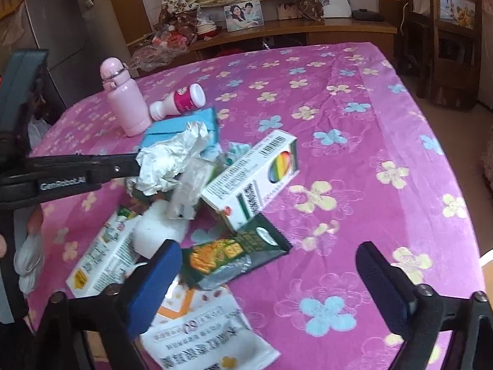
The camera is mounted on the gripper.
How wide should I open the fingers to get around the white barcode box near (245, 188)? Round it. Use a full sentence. The white barcode box near (245, 188) is approximately 5cm in width.
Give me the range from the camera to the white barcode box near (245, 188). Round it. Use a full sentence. From the lens, the white barcode box near (245, 188) is about 19cm away.
